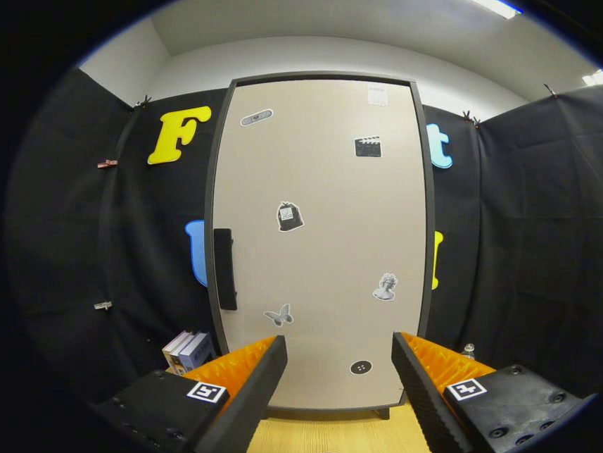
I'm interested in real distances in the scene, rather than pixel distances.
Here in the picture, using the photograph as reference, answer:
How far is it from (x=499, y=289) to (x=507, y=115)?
37.07 inches

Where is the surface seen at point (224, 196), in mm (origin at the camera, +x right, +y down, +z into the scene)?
(-133, -58, 378)

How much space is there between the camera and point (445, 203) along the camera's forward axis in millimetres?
892

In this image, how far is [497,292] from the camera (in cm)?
68.3

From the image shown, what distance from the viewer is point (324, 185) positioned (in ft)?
1.203

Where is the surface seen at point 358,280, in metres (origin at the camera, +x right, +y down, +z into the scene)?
(0.091, 0.100, 0.357)

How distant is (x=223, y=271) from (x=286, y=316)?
13.6cm

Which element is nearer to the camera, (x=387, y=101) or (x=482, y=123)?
(x=387, y=101)

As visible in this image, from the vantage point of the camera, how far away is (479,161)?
2.825ft

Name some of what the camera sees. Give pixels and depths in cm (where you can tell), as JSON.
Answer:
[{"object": "small bottle", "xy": [468, 349]}, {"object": "wooden floor", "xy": [334, 442]}, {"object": "tall beige shoe cabinet", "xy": [320, 244], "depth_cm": 36.4}, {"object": "black vertical handle", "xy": [225, 269], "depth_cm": 36.6}]

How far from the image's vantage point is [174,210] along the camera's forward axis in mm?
812

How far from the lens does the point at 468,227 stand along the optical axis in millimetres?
876

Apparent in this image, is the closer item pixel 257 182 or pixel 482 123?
pixel 257 182

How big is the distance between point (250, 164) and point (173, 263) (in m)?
0.661

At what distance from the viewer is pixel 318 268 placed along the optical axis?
363 millimetres

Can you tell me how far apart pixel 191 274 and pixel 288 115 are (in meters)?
0.730

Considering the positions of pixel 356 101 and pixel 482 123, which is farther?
pixel 482 123

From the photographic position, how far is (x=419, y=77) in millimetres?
908
